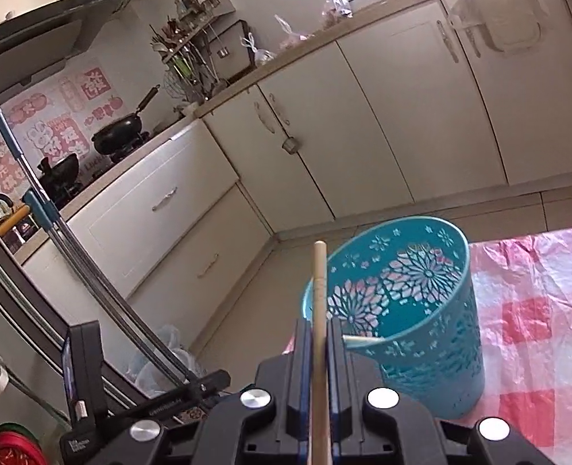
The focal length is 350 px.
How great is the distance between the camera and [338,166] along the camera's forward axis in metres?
1.324

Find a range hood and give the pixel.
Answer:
(33, 49)

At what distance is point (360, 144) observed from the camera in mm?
1220

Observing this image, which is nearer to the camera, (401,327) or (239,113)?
(401,327)

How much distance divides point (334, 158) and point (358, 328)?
42.21 inches

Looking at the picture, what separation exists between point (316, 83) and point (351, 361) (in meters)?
1.187

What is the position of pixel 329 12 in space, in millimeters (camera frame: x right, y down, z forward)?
(157, -888, 1222)

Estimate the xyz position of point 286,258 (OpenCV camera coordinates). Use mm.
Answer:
(4, 117, 1605)

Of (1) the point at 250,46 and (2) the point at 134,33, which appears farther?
(2) the point at 134,33

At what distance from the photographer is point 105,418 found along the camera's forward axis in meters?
0.210

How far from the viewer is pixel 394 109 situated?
3.517 feet

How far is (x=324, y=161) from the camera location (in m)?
1.337

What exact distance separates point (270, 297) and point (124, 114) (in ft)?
4.289

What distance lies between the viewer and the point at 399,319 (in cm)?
31.4

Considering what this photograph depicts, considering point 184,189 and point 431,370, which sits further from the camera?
point 184,189

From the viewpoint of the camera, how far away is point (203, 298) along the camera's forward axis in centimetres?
138.5

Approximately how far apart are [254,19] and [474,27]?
1184 mm

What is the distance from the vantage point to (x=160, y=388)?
0.856m
